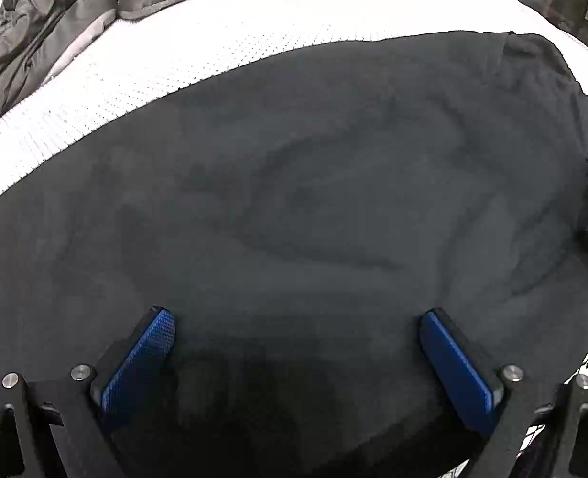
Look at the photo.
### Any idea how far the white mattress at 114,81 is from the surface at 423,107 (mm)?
326 millimetres

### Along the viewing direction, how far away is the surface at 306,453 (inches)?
4.0 inches

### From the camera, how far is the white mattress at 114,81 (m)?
0.262 metres

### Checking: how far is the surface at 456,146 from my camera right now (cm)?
15.8 centimetres

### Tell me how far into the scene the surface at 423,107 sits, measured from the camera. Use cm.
17.4 centimetres

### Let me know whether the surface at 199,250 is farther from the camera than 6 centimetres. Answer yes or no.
yes

